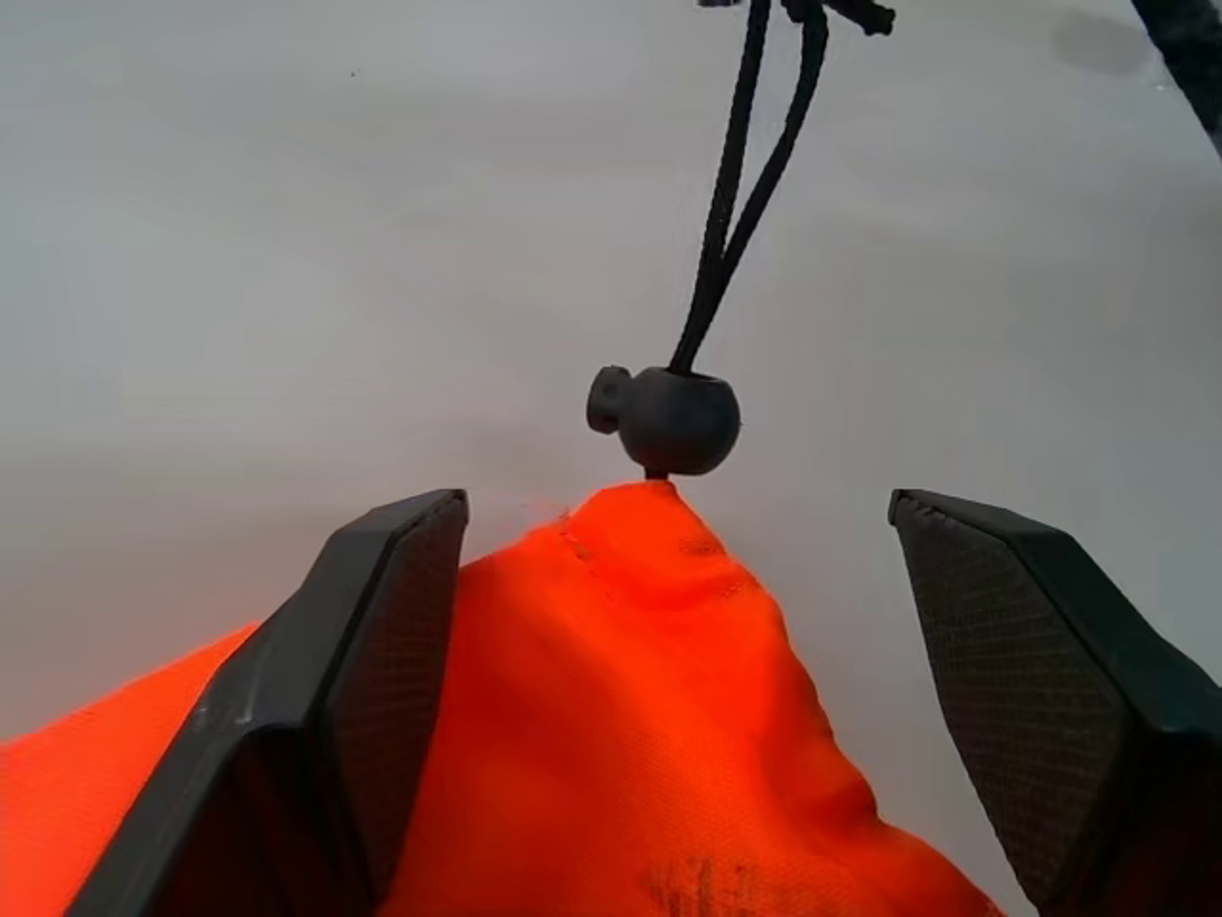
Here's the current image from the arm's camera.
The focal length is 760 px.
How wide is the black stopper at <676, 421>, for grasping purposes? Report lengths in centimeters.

1.4

